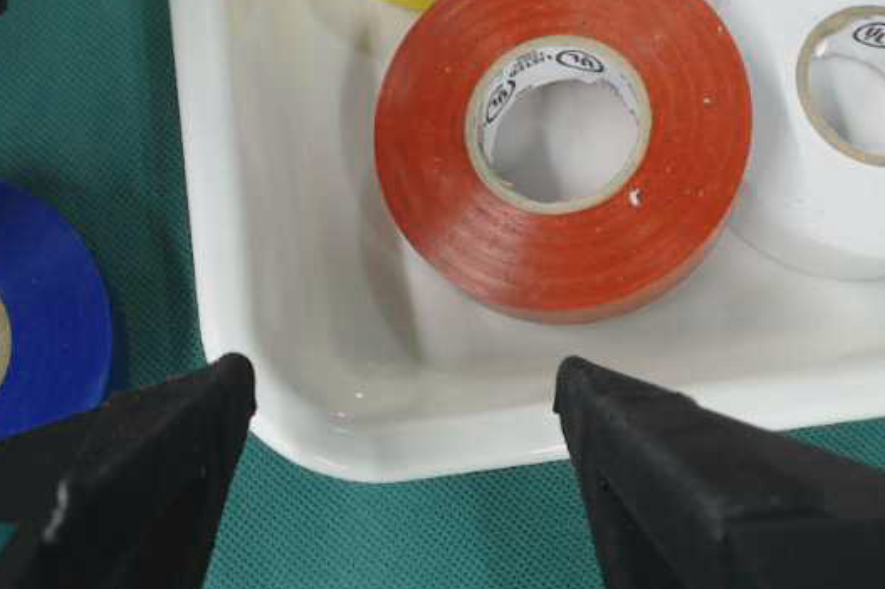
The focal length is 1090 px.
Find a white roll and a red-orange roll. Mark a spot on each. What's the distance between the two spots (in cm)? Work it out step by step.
White roll: at (847, 10), depth: about 23.5 cm
Red-orange roll: at (571, 12), depth: about 21.8 cm
Difference in the image plane: about 6.2 cm
Depth difference = 23.5 - 21.8 = 1.7 cm
Distance = sqrt(difference in the image plane^2 + depth difference^2) = sqrt(6.2^2 + 1.7^2) = 6.4 cm
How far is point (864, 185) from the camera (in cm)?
22.7
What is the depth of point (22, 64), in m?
0.242
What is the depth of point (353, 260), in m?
0.235
